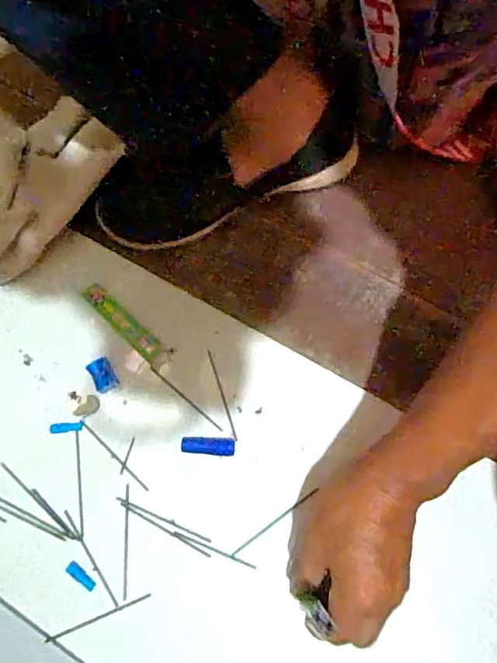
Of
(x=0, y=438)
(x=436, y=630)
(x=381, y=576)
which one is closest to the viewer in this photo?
(x=381, y=576)

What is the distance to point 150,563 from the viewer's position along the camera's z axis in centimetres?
43.7

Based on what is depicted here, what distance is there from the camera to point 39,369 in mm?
497

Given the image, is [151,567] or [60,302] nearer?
[151,567]

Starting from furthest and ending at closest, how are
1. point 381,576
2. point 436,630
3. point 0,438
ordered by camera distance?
1. point 0,438
2. point 436,630
3. point 381,576

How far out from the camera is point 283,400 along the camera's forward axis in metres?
0.479

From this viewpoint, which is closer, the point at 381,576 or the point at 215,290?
the point at 381,576

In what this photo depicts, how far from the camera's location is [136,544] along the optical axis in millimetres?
441

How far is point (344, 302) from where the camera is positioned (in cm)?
51.1

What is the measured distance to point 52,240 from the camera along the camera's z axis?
507 mm

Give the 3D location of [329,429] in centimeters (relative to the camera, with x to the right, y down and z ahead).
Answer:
(7.2, 8.7, 46.5)

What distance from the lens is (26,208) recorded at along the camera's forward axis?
506mm

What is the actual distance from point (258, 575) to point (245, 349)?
19.6 cm

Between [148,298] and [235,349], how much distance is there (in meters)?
0.097

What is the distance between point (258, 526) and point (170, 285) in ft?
0.768

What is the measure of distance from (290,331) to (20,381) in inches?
10.25

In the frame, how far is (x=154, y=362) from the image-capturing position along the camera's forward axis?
1.609 feet

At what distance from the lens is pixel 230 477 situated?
1.498 feet

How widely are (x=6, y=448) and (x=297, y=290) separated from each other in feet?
1.010

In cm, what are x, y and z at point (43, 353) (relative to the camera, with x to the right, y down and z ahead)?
(-19.7, 2.1, 50.0)

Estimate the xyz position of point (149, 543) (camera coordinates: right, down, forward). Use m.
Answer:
(-0.084, 0.179, 0.442)

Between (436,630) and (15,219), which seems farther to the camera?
(15,219)

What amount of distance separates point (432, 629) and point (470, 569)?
5.9 centimetres
